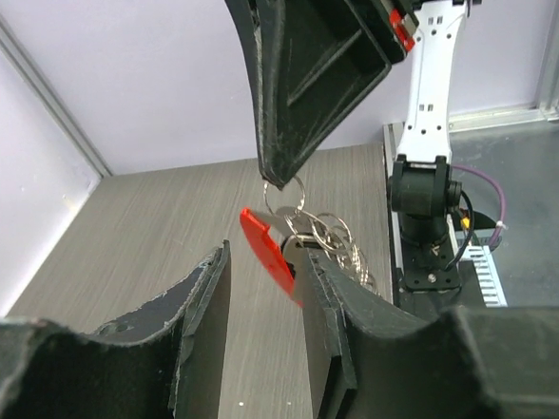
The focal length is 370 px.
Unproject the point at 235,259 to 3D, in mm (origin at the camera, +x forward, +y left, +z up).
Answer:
(638, 76, -86)

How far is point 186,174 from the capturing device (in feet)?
2.854

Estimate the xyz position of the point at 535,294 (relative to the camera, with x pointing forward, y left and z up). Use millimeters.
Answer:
(463, -320, -105)

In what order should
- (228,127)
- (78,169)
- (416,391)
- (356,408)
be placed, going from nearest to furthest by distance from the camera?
(416,391) → (356,408) → (228,127) → (78,169)

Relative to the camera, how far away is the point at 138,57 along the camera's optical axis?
0.747 meters

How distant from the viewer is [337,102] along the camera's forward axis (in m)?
0.183

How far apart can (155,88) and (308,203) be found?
41.6cm

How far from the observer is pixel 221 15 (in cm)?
66.8

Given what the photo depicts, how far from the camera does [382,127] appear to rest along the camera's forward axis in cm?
78.9

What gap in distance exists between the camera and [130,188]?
89.0cm

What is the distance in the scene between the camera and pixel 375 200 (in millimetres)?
652

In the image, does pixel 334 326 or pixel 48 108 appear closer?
pixel 334 326

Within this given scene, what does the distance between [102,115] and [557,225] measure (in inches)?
35.61

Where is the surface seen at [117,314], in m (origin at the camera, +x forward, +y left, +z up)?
(0.621, 0.273, -0.176)

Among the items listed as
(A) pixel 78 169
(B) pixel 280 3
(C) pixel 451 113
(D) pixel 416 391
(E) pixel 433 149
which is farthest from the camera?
(A) pixel 78 169

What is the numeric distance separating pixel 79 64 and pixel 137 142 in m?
0.207

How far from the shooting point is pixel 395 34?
0.172 meters

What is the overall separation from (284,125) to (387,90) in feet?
2.068

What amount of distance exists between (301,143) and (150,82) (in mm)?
712

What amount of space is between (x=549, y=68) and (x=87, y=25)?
2.808 feet

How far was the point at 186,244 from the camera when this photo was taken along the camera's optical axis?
2.290 ft

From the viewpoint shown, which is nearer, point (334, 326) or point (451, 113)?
point (334, 326)

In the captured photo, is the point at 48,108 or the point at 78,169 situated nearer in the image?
the point at 48,108
